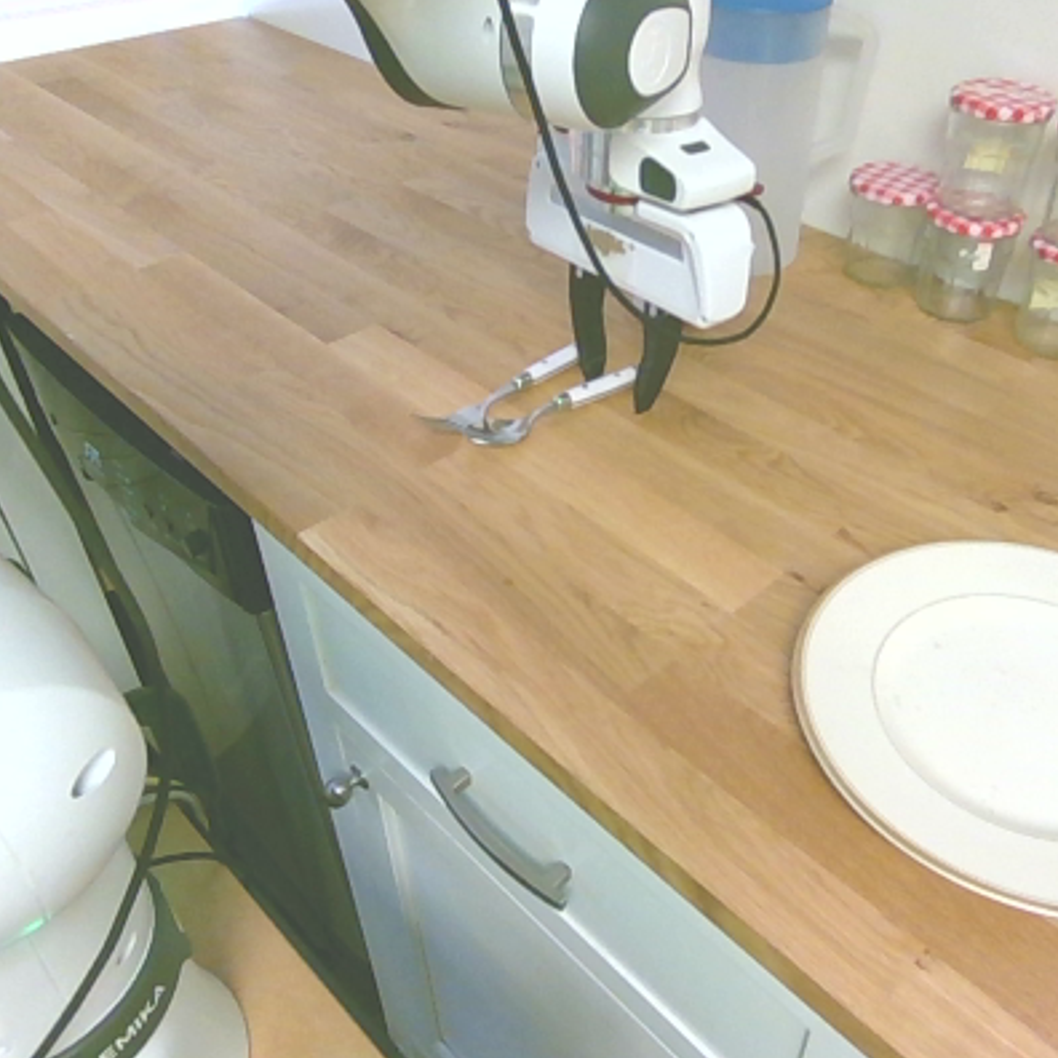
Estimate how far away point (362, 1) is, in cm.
56.6
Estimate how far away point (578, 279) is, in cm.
78.4
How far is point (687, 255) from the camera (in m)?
0.67
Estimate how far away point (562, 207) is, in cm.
75.7
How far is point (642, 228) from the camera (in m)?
0.70
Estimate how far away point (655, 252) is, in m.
0.70
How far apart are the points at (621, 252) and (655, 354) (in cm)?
7.5
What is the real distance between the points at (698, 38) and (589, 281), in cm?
19.6
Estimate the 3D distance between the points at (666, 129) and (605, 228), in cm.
9.2
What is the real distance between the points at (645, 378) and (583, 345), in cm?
7.0
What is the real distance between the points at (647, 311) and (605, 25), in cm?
22.6
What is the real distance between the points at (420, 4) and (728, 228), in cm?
22.3
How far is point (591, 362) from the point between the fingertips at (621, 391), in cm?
3.5
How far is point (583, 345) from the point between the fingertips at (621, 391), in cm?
4.5
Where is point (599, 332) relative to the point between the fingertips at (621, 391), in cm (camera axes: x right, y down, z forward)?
-1.7, -4.6, 0.1
